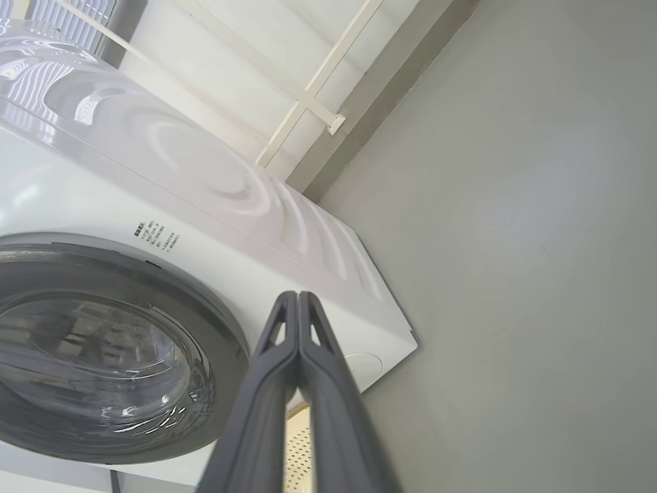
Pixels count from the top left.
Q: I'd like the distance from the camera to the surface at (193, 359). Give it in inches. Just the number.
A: 18.2
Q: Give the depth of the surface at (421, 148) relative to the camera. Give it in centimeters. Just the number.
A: 94.4
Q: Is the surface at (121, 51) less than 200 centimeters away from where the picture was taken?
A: Yes
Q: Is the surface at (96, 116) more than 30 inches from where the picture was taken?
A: No
